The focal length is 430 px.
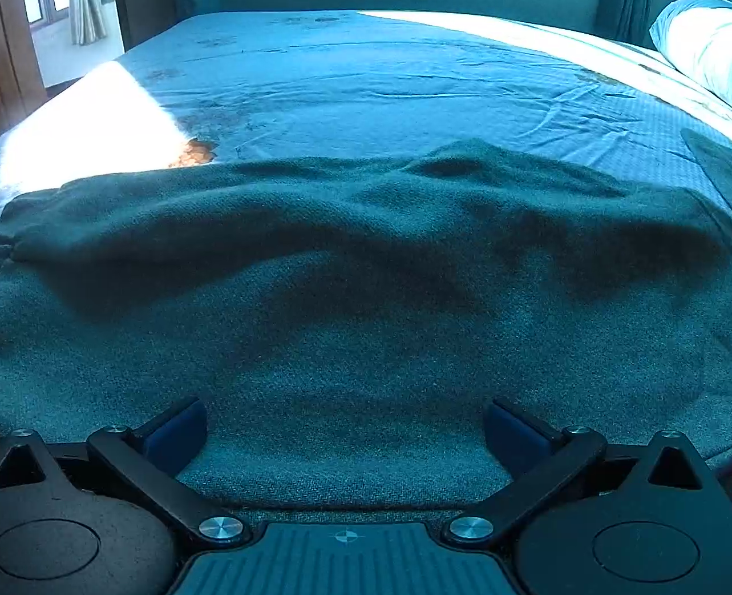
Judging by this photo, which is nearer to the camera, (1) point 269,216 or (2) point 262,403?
(2) point 262,403

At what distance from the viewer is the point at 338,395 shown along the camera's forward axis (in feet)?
0.46

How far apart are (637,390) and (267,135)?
32.4 cm

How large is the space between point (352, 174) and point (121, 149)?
9.93 inches

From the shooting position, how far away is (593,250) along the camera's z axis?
19.0cm

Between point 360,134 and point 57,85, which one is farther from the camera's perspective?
point 57,85

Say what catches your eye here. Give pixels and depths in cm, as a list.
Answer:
- blue bed sheet (376, 79): 43.7 cm

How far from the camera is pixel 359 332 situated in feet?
0.53

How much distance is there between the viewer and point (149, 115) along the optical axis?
0.40 metres

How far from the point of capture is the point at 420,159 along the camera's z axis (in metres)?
0.25

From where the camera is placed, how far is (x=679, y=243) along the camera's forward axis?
0.651 ft

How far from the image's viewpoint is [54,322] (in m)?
0.15

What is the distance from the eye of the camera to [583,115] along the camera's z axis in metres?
0.38

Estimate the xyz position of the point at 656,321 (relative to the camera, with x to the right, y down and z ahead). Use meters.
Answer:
(0.138, 0.010, 0.168)

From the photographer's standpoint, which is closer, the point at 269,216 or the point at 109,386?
the point at 109,386

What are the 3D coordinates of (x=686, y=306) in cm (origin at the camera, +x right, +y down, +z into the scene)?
(16.6, 0.4, 17.5)

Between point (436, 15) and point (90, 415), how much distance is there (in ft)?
3.65

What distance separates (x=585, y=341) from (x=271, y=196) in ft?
0.51
